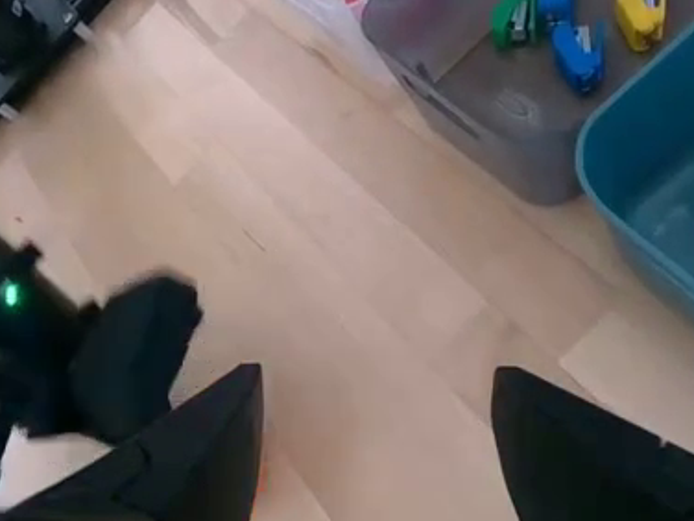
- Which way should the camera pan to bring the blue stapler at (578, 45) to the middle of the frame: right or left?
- right
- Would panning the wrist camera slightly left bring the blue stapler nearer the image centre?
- no
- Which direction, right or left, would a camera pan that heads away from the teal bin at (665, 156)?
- left
